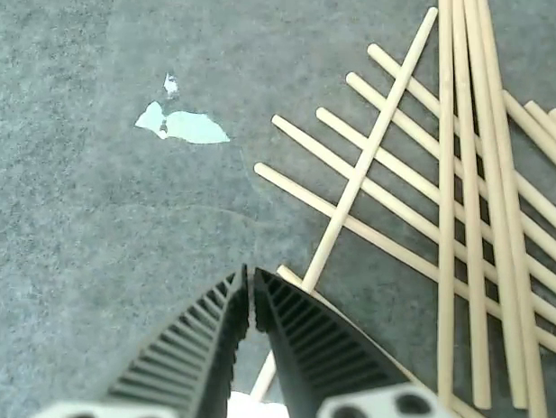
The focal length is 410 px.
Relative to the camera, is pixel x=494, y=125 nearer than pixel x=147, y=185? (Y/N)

Y.

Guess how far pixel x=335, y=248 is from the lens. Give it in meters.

The camera sees pixel x=335, y=248 at a depth of 0.182 m.

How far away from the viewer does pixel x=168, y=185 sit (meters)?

Pixel x=168, y=185 appears at a camera distance of 0.205 m.

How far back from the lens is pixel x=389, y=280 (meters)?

In this image, the depth of pixel x=389, y=280 is roughly 0.174 m.

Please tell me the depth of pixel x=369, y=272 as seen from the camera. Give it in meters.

The z-distance from the camera to pixel x=369, y=272 is 0.177 m.

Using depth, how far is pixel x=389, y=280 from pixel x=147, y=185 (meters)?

The straight-line distance between pixel x=389, y=280 and pixel x=147, y=185 is 0.126 m.

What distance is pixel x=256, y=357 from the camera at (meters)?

The camera is separated from pixel x=256, y=357 by 0.178 m.

